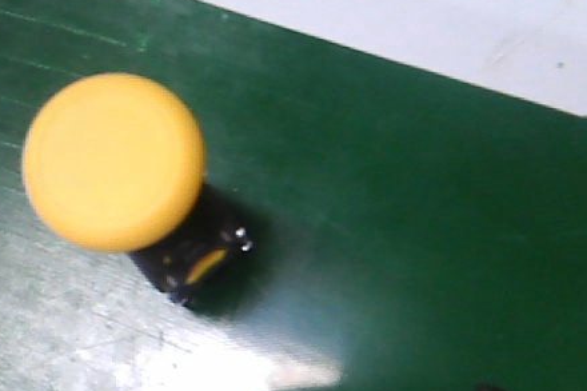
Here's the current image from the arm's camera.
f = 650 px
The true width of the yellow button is 3.5 cm.
